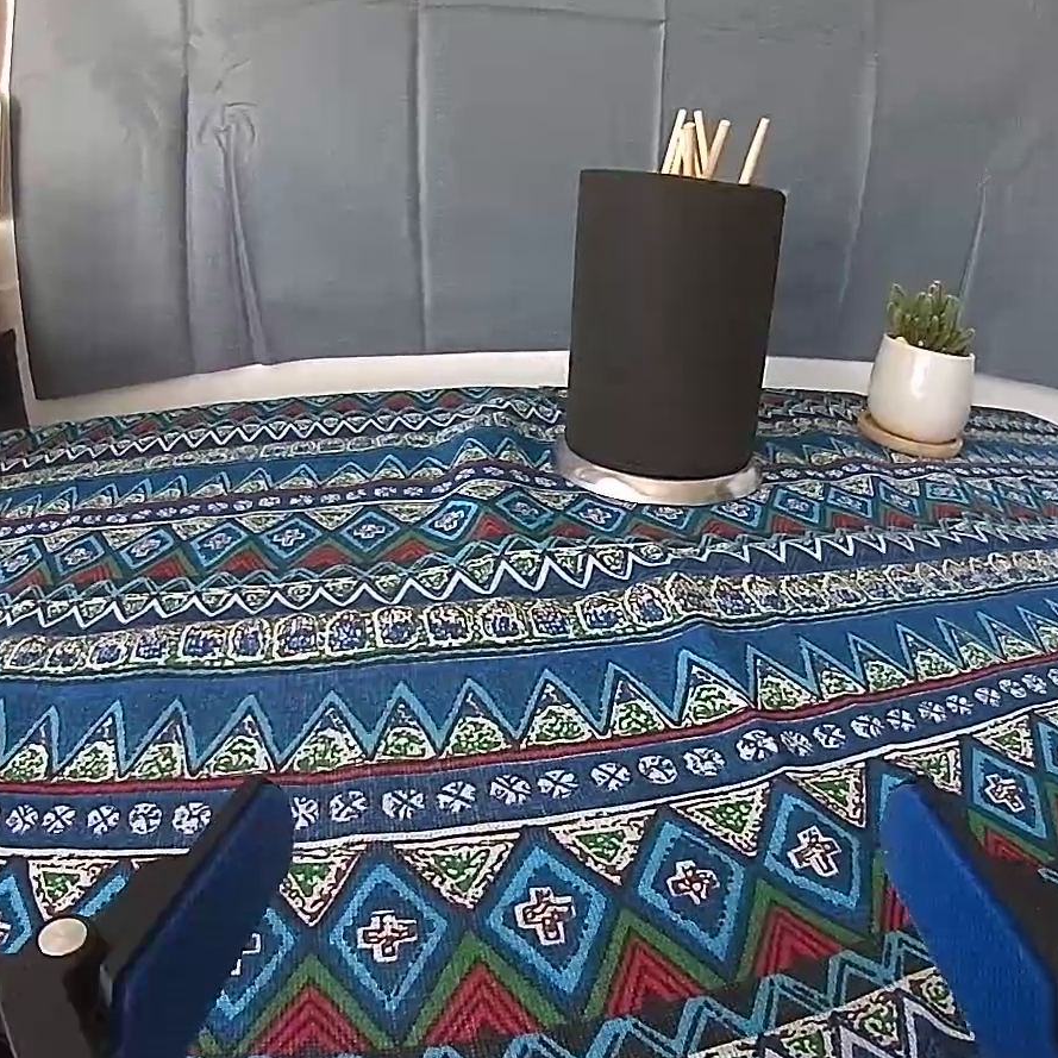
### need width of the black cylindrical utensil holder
About 3.9 inches

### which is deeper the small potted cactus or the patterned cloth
The small potted cactus

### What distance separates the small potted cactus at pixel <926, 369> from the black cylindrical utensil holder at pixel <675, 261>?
About 9.4 inches

